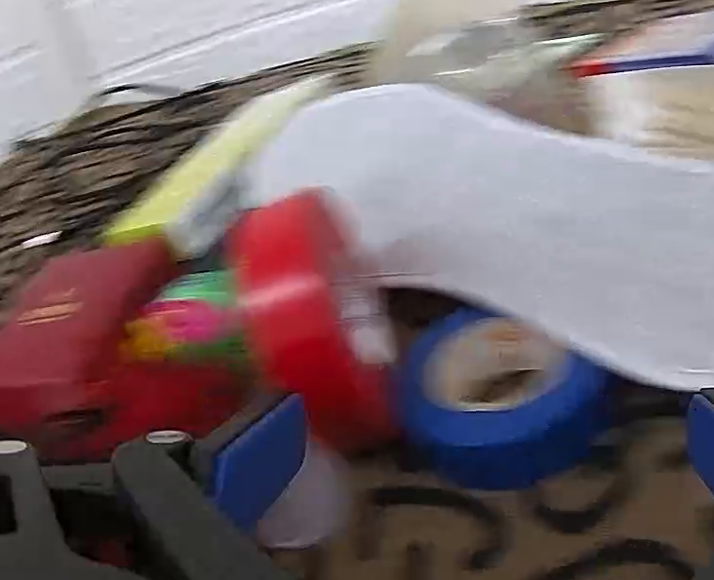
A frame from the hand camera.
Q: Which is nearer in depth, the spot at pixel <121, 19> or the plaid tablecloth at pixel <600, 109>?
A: No plaid tablecloth in view
Q: How far away from the viewer does the spot at pixel <500, 123> sit (inches)? Roughly is fine.
A: 8
Q: Which one is more in the foreground, the red box at pixel <62, 331> or the spot at pixel <93, 253>?
A: red box at pixel <62, 331>
Q: Is the gap between the camera and the spot at pixel <315, 129> smaller than 20 in?
A: Yes
Q: Where in the image can you see a red tape roll?
A: <306, 327>
Q: Tell me the distance from the camera to the white insole at pixel <555, 234>. (in inches) Roughly is fine.
A: 8
